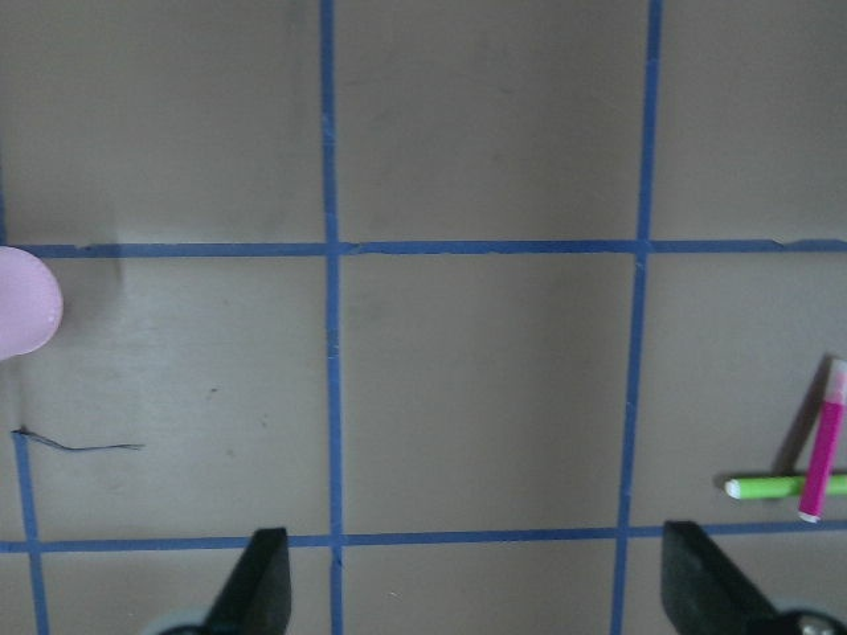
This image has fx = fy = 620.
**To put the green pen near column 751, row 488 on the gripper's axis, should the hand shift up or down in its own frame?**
Move down.

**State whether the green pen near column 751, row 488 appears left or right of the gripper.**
For the green pen near column 751, row 488, it's right.

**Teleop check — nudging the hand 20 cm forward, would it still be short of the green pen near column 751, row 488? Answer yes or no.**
Yes.

